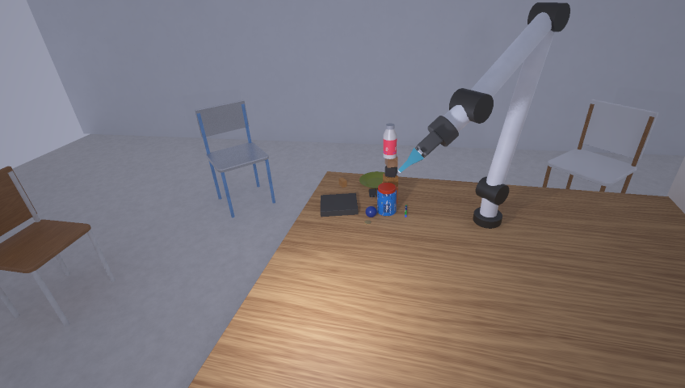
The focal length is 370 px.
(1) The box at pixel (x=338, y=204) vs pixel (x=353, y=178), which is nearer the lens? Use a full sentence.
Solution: Comparing the box at pixel (x=338, y=204) and pixel (x=353, y=178), the smaller distance from the camera belongs to the box at pixel (x=338, y=204).
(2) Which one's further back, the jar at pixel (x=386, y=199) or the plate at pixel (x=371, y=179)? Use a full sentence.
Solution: Looking at the jar at pixel (x=386, y=199) and the plate at pixel (x=371, y=179), the one further back is the plate.
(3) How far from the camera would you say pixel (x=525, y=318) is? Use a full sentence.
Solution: The depth at pixel (x=525, y=318) is 93 cm.
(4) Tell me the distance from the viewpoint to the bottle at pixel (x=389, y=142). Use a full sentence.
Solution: The camera's distance to the bottle at pixel (x=389, y=142) comes out to 130 cm.
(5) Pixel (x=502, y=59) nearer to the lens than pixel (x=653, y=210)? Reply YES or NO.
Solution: YES
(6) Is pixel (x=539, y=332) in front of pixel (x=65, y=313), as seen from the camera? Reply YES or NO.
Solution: YES
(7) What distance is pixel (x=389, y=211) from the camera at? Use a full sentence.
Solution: Measured from the camera, pixel (x=389, y=211) is 135 cm away.
